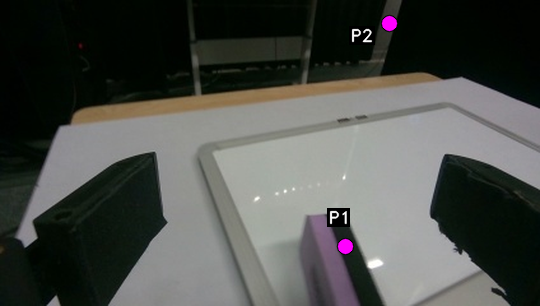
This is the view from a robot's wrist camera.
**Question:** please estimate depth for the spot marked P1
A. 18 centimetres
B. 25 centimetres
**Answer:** A

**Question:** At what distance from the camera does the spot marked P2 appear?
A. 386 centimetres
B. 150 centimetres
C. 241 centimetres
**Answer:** C

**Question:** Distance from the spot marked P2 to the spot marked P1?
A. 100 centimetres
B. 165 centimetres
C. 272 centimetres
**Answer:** C

